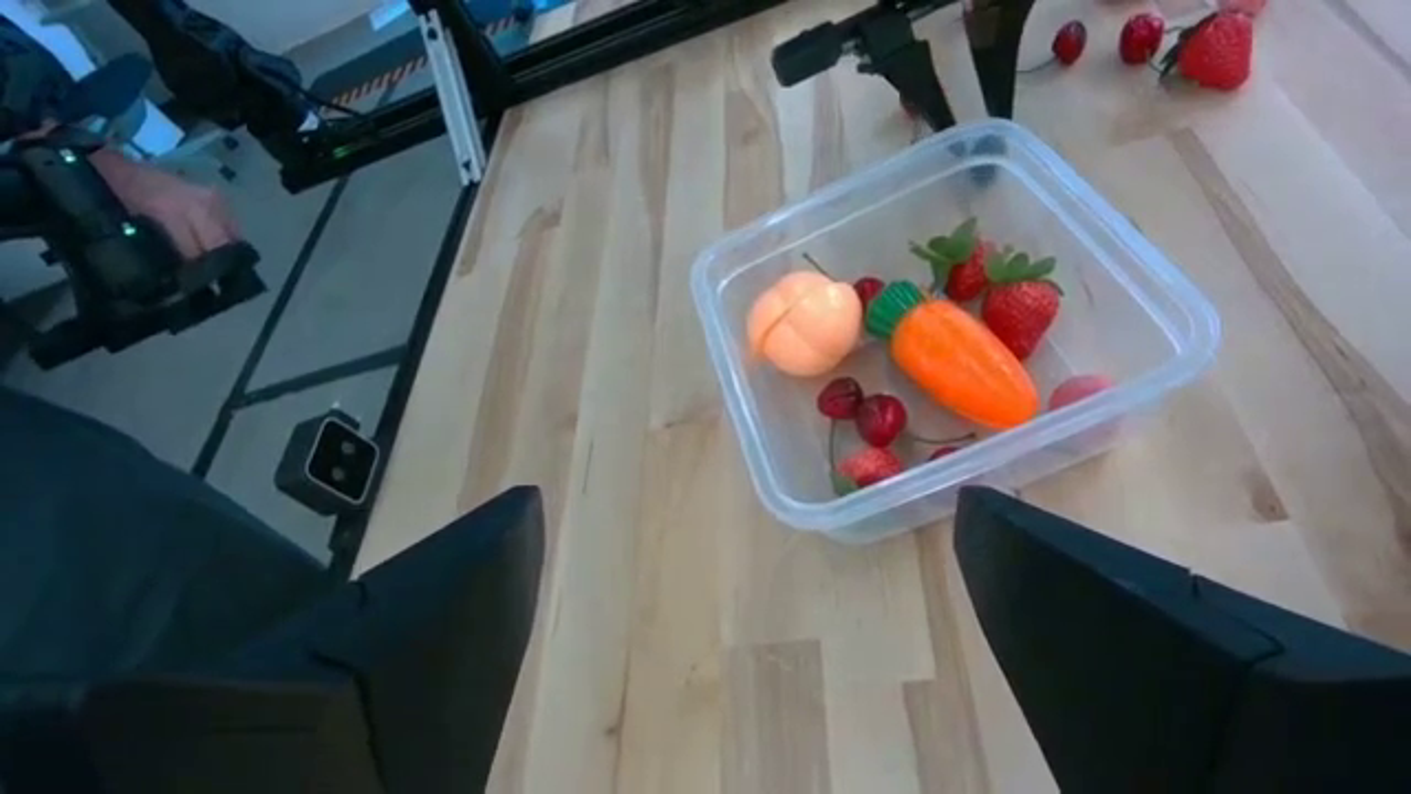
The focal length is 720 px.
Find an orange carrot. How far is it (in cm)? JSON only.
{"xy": [962, 362], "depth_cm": 30.0}
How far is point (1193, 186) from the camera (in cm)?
35.2
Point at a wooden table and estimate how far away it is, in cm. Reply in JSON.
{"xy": [660, 660], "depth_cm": 31.1}
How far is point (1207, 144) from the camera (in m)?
0.364
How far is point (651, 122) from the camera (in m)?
0.582
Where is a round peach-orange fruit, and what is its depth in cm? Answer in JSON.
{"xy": [803, 325], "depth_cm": 33.6}
